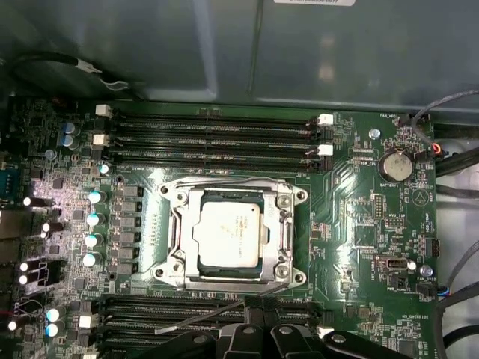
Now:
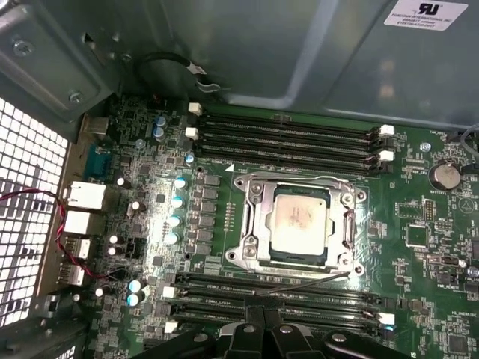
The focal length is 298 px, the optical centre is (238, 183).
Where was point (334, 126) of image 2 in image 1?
[270, 116]
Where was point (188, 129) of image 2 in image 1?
[95, 136]
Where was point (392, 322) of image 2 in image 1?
hidden
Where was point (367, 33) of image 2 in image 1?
[260, 14]
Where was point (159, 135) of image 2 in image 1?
[68, 144]
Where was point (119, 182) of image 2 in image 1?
[25, 202]
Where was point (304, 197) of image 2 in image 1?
[234, 203]
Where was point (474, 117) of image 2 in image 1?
[428, 95]
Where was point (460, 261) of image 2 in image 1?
[409, 263]
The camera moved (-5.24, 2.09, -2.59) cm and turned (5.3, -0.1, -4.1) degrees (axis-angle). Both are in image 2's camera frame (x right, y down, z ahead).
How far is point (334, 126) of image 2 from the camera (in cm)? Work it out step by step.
Match in image 1: (270, 116)
Lens distortion: small
With the camera's turn undone = (270, 116) rotated by (-5.3, 0.1, 4.1) degrees = (274, 147)
Parallax in x = 274 - 334 = -60 px
Pixels from centre = 274 - 238 = 36 px
Depth = (focal length * move right - pixels from centre * move ahead) / parallax = (298 * (-5.24) - 36 * (-2.59)) / (-60) = (-1561.52 - (-93.24)) / (-60) = -1468.28 / (-60) = 24.5 cm
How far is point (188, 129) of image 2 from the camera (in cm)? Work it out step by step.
Match in image 1: (95, 136)
Lens distortion: small
With the camera's turn undone = (95, 136) rotated by (-5.3, 0.1, 4.1) degrees = (100, 154)
Parallax in x = 100 - 188 = -88 px
Pixels from centre = 100 - 238 = -138 px
Depth = (focal length * move right - pixels from centre * move ahead) / parallax = (298 * (-5.24) - (-138) * (-2.59)) / (-88) = (-1561.52 - 357.42) / (-88) = -1918.94 / (-88) = 21.8 cm
